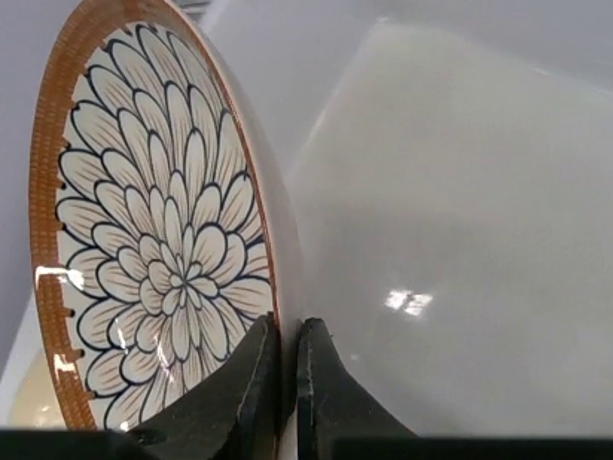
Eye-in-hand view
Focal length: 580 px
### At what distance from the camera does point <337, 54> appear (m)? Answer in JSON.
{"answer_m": 0.452}

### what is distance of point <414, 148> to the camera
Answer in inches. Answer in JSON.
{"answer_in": 16.6}

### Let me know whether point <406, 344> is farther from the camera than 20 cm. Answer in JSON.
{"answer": true}

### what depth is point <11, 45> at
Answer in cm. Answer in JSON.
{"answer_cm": 68.5}

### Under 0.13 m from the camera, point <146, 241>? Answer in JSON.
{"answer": false}

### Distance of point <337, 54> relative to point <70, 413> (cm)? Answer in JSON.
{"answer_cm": 31.7}

